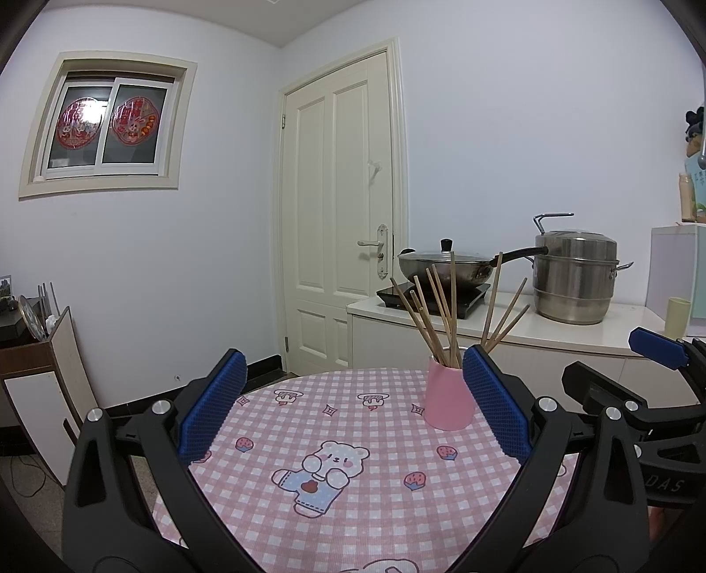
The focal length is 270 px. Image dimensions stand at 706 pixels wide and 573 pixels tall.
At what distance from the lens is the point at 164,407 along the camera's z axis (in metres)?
0.061

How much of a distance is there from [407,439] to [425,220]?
96.6 cm

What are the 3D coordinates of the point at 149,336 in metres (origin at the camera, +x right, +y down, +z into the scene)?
(-1.135, 0.360, 1.157)

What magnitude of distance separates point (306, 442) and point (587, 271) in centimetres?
71.8

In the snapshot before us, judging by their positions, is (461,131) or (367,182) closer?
(461,131)

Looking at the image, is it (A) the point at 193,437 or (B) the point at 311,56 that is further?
(B) the point at 311,56

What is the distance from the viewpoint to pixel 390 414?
1.272 ft

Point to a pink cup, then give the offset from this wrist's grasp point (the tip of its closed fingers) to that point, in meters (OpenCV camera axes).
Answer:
[448,406], offset (0.130, 0.153, 0.202)

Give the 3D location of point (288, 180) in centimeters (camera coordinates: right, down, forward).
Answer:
(-43.2, -58.6, 165.9)

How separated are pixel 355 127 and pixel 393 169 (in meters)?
0.356

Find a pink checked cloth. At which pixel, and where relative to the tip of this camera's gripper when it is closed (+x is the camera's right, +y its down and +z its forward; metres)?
[353, 463], offset (-0.002, 0.207, 0.152)

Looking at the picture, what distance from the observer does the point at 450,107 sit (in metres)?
0.988

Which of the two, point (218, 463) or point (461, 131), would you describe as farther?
point (461, 131)

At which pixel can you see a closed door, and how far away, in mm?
[340,220], 1428 mm

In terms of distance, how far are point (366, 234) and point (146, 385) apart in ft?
4.972

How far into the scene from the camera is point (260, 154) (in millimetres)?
1643

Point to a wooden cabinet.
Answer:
[40, 375]

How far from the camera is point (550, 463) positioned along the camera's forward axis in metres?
0.040

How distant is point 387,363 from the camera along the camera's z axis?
0.735 m

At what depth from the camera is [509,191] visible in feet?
2.967

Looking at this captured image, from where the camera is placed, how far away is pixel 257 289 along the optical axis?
5.707 feet
